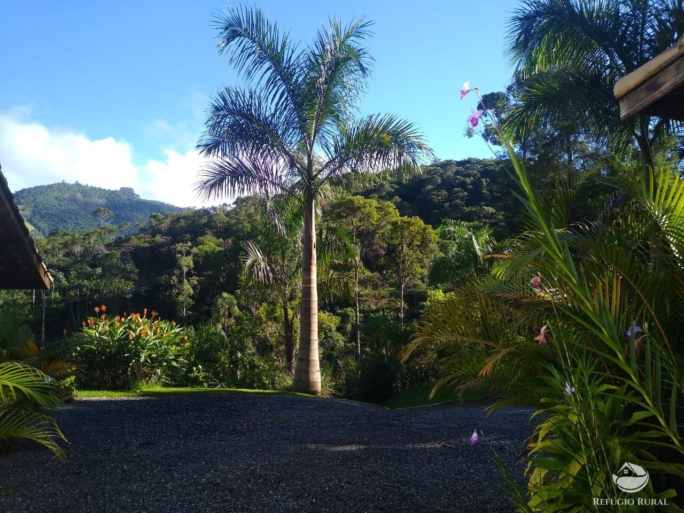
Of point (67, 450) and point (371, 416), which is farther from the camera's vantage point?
point (371, 416)

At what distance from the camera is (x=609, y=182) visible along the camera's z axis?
3236 mm

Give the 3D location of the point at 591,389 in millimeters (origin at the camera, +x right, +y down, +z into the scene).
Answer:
(839, 447, 1678)

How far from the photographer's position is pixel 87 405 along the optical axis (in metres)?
7.60

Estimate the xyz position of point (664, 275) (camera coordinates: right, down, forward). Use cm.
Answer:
(162, 10, 250)

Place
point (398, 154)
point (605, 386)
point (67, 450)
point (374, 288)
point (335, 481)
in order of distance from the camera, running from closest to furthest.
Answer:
point (605, 386) < point (335, 481) < point (67, 450) < point (398, 154) < point (374, 288)

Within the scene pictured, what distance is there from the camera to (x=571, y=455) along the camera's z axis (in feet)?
6.23

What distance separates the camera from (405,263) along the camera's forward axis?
63.5ft

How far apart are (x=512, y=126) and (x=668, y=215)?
6070mm

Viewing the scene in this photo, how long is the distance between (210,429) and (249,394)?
295 centimetres

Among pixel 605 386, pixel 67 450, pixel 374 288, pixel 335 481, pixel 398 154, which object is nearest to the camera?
pixel 605 386

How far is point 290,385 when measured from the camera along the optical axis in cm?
1198

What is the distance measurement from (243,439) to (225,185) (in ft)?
21.2

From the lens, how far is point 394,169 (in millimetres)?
10766

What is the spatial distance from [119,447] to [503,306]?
4.33 meters

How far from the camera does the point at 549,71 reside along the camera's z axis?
8797 mm

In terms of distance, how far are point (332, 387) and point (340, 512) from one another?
10.1 metres

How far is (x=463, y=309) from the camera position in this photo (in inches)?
134

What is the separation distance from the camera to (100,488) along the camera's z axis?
157 inches

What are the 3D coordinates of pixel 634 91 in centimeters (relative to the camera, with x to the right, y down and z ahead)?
(141, -80, 240)

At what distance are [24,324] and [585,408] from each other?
7289mm

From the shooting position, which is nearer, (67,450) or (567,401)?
(567,401)

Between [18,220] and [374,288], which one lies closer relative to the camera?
[18,220]
